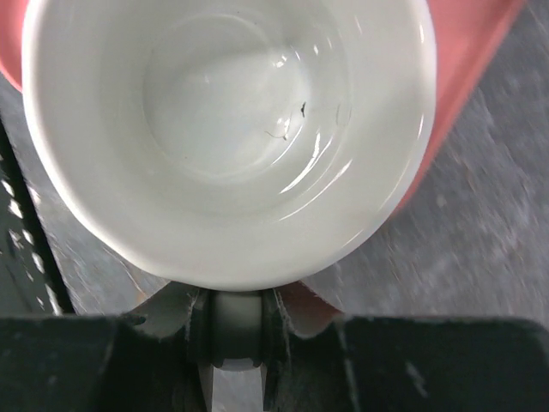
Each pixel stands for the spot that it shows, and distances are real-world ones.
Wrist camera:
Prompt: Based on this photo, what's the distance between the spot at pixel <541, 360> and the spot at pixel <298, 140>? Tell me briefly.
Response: Straight line: 105 mm.

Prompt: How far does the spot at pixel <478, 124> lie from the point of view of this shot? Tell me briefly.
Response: Close to 208 mm.

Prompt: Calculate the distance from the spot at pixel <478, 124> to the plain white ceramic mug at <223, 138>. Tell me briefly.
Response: That's roughly 147 mm.

